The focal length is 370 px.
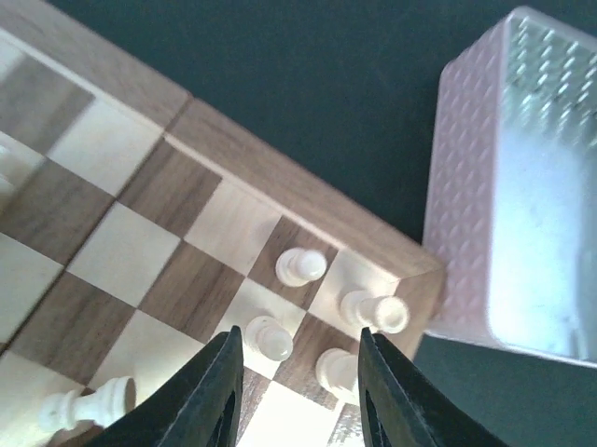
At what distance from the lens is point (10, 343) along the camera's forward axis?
12.3 centimetres

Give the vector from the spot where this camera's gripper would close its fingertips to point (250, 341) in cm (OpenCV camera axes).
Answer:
(-2.0, 1.2, 4.8)

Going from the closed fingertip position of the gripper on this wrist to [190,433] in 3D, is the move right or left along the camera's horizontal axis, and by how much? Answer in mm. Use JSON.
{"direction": "left", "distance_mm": 18}

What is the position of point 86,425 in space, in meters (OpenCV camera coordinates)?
(-0.074, 0.069, 0.125)

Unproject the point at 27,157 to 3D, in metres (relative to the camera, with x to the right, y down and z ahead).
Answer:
(-0.101, -0.025, 0.134)

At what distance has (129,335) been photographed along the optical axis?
13.4 cm

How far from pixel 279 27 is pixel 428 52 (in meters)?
0.097

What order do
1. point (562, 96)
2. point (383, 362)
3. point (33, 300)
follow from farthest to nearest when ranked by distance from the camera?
1. point (562, 96)
2. point (33, 300)
3. point (383, 362)

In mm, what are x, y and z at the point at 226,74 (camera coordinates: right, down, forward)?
(-38, -78, 188)

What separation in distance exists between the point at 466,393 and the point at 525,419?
0.140 feet

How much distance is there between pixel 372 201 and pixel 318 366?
93 mm

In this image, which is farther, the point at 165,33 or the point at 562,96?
the point at 562,96

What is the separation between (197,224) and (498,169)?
0.135 meters

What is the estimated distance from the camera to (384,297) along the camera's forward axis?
13.4cm

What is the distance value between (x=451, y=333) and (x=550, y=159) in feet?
0.494

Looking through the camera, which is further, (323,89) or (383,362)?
(323,89)

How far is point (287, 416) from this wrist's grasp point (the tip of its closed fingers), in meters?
0.066

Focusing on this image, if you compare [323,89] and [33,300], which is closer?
[33,300]

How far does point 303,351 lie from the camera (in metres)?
0.152

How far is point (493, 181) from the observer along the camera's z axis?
0.163 metres

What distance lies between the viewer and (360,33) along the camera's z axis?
21.7 centimetres

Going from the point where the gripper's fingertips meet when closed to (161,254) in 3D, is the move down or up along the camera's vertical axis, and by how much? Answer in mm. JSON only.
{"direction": "up", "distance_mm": 22}

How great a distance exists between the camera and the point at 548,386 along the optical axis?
8.45 inches

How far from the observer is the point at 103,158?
0.141m

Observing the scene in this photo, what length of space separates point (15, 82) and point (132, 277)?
8.7cm

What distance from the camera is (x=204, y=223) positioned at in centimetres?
14.8

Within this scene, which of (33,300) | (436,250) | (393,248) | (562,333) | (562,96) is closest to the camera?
(33,300)
